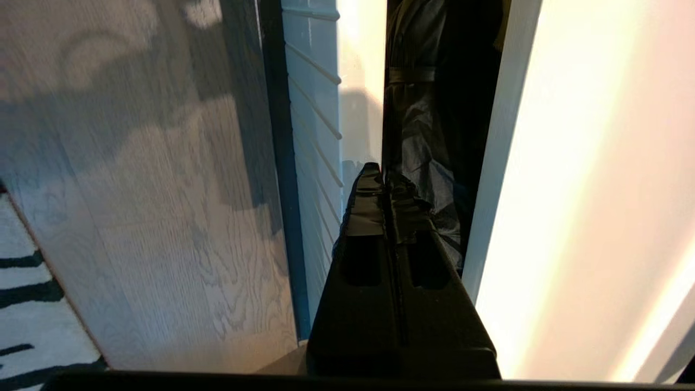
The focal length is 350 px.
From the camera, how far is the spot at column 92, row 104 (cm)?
About 46.5 centimetres
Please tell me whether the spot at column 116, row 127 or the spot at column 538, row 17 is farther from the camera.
The spot at column 116, row 127
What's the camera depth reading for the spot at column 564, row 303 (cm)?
About 23.9 centimetres
